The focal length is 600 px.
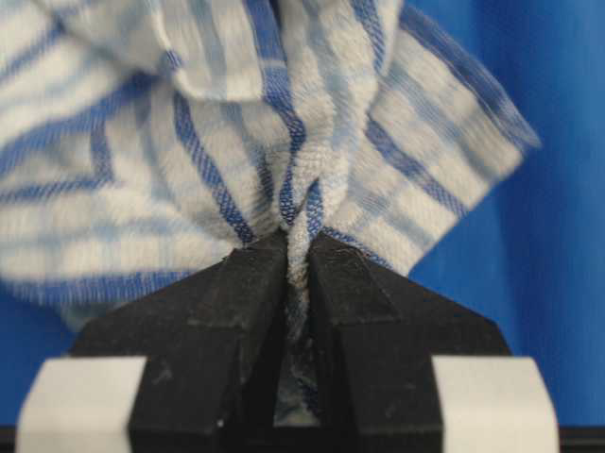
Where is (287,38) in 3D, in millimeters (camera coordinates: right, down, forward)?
(-1, -47, 153)

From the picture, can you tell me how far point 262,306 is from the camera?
4.21 inches

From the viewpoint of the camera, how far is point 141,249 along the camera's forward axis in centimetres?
14.9

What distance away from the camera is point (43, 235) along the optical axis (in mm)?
150

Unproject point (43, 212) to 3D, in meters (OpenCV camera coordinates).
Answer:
(-0.063, -0.002, 0.151)

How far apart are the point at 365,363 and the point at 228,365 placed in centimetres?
1.9

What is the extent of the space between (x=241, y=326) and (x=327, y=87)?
0.246 ft

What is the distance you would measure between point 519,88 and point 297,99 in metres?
0.071

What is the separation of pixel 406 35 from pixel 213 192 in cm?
6.8

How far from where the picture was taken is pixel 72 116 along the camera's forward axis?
0.156 meters

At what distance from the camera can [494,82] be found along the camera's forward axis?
165 millimetres

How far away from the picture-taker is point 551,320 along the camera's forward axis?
0.177 metres

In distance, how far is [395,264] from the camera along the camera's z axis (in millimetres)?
161

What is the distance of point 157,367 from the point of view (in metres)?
0.081

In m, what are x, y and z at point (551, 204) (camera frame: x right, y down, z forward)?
(0.075, -0.005, 0.174)

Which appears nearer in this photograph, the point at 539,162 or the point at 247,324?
the point at 247,324

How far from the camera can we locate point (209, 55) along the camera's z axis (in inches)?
5.98

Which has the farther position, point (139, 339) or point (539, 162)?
point (539, 162)

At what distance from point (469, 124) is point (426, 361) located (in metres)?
0.100

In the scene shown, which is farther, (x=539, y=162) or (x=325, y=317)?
(x=539, y=162)

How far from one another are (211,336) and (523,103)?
0.412 feet
